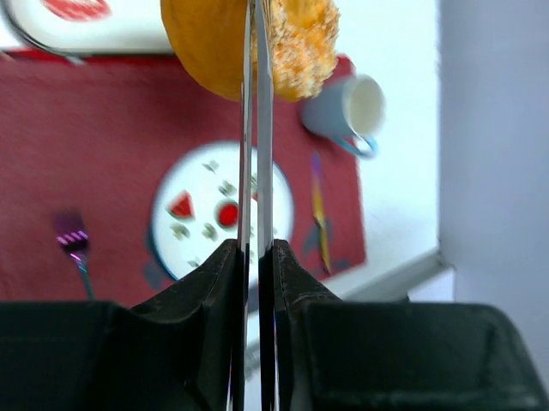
<question>closer to camera: the spot at (x=184, y=259) or the spot at (x=500, y=175)?</question>
<answer>the spot at (x=184, y=259)</answer>
<question>Are the camera and the spot at (x=262, y=250) separated by more than 6 cm? Write 1 for yes and 0 for no.</question>
<answer>1</answer>
<question>I need to know: is the spot at (x=476, y=175) over 30 cm from the camera? Write 1 for yes and 0 for no.</question>
<answer>1</answer>
